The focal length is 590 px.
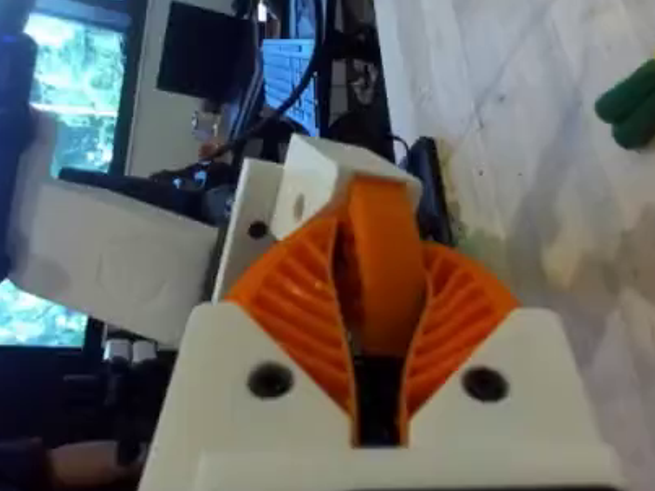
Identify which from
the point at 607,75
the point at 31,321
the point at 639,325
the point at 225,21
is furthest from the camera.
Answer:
the point at 31,321

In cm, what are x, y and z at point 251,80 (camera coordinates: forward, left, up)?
(184.5, 23.6, 51.3)

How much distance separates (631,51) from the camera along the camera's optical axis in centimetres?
31.0

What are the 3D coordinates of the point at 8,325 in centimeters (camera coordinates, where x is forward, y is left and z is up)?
(261.8, 134.8, -34.0)

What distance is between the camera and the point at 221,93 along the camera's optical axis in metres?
2.148

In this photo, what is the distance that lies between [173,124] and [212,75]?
0.965m

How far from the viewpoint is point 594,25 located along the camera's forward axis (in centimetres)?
34.2

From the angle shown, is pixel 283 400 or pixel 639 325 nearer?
pixel 283 400

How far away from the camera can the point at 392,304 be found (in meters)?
0.147

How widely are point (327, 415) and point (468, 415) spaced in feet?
0.083

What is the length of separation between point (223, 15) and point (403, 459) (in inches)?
84.51

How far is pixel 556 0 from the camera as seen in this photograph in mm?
380

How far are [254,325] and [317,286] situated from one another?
0.020 meters

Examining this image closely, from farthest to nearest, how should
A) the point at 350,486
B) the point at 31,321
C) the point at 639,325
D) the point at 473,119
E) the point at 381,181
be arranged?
the point at 31,321 → the point at 473,119 → the point at 639,325 → the point at 381,181 → the point at 350,486

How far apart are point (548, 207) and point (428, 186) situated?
14.4 cm

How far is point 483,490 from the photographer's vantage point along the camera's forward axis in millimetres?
91

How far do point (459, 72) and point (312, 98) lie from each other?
0.406 metres

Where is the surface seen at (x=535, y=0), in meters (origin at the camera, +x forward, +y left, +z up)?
(0.402, -0.145, 0.171)

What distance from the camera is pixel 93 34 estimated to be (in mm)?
3056

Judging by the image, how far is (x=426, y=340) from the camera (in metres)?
0.125

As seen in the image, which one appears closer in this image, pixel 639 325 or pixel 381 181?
pixel 381 181

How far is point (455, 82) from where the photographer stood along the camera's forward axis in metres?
0.499

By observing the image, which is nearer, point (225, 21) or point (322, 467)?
point (322, 467)
